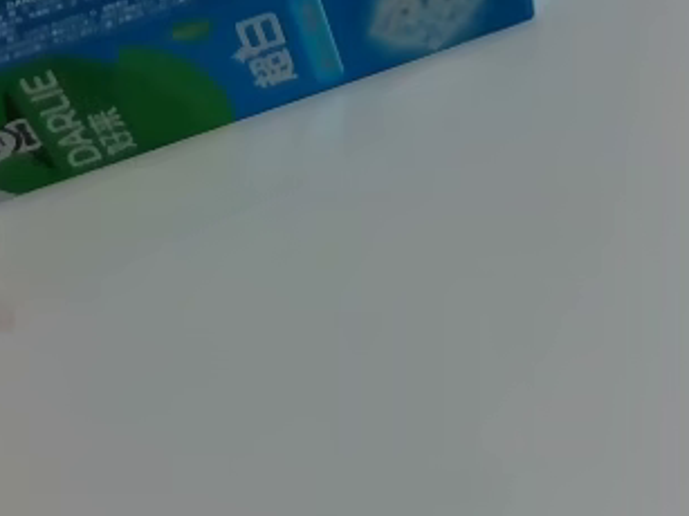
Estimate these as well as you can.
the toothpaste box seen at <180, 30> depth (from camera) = 0.436 m
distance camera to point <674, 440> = 0.366 m
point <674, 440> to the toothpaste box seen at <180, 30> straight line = 0.200 m
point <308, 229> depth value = 0.434 m
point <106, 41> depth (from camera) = 0.431 m
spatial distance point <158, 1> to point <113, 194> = 0.066 m
